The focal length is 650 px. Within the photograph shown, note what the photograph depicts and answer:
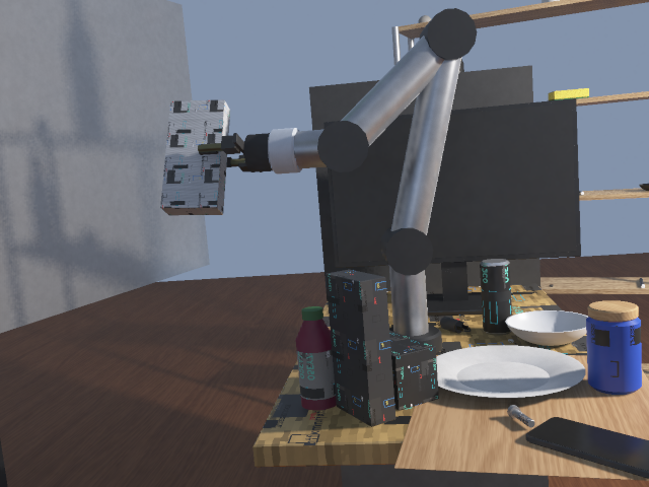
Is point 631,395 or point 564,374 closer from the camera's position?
point 631,395

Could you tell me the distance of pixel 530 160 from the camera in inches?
53.23

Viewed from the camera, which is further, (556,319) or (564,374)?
(556,319)

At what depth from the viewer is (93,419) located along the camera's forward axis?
262.2 centimetres

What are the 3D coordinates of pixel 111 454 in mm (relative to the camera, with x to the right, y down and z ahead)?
(-749, 738, 2285)

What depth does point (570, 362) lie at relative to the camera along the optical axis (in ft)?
3.183

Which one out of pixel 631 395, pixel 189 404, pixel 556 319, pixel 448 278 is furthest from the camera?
pixel 189 404

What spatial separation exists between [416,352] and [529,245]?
1.968 ft

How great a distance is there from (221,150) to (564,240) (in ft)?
2.471

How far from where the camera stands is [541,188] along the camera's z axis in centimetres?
135.6

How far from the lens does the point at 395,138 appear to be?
4.592 feet

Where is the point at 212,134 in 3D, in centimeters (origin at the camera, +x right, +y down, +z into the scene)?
(-18.5, -18.0, 107.5)

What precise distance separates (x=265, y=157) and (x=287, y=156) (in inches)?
1.52

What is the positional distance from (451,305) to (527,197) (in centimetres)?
27.8

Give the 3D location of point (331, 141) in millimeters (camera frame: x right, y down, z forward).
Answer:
(10, -155, 989)

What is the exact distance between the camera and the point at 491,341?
1.154m

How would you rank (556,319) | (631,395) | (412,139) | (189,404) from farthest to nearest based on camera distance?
(189,404), (556,319), (412,139), (631,395)

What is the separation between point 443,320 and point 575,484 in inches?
36.46

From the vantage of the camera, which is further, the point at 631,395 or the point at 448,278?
the point at 448,278

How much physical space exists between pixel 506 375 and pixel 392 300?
0.236 meters

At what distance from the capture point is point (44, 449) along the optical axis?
236.7 cm

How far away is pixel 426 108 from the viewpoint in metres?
1.057

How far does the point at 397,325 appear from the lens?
1.113 metres
